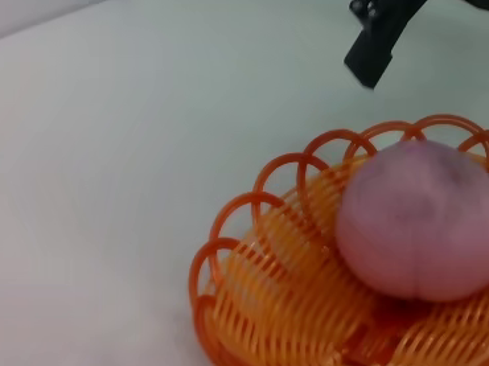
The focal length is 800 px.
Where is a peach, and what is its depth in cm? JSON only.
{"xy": [422, 216], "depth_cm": 26.9}
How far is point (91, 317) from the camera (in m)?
0.287
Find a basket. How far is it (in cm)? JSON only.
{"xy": [266, 276], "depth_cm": 27.9}
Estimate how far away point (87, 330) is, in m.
0.281
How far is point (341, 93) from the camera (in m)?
0.455
